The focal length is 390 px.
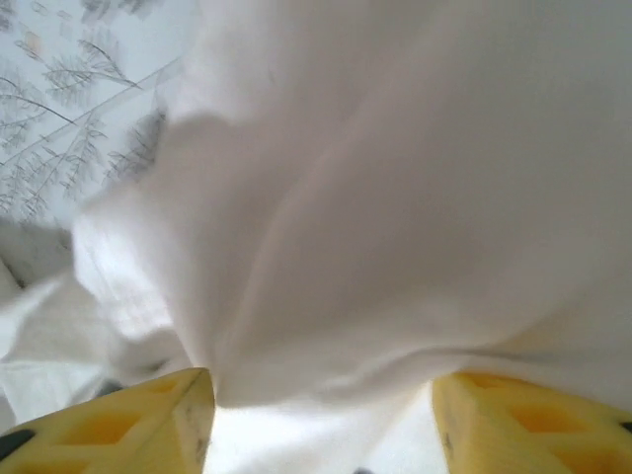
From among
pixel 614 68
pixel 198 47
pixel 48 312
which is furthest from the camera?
pixel 48 312

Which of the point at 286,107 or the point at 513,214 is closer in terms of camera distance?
the point at 513,214

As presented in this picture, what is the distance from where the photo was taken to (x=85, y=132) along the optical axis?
0.15 meters

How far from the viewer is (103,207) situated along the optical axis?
0.14 metres

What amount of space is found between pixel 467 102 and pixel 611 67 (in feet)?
0.08

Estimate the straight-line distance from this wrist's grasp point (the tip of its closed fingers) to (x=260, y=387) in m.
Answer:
0.02

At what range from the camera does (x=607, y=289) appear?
7.7 cm

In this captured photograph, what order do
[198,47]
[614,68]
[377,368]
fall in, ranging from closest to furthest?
1. [614,68]
2. [377,368]
3. [198,47]

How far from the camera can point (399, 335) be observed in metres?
0.10

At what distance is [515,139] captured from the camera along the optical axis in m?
0.08

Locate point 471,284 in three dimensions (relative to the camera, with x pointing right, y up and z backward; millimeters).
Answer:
(35, -11, -88)

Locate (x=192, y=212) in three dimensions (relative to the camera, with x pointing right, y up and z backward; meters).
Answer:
(-0.041, 0.008, -0.125)

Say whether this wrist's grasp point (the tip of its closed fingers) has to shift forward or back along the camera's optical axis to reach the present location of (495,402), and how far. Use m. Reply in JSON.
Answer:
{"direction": "back", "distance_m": 0.023}

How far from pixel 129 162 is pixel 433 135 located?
112mm

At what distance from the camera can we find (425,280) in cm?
9.3

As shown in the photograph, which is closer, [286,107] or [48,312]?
[286,107]

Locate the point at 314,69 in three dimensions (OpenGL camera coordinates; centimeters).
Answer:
(-0.1, 4.4, -10.2)

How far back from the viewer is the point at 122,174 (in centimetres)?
14.7

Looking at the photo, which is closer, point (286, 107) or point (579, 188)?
point (579, 188)

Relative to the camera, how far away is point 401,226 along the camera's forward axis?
9.5 centimetres

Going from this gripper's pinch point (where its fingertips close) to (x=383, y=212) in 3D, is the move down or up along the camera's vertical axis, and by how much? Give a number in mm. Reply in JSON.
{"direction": "up", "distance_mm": 42}

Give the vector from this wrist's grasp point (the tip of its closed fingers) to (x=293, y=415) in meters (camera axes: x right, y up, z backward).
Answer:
(-0.008, -0.015, -0.015)

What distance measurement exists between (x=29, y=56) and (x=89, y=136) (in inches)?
2.07

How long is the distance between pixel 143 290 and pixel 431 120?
110 millimetres

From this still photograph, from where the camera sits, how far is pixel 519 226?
0.274 ft

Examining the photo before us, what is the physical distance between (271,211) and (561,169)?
0.07 m

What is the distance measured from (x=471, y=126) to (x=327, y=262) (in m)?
0.05
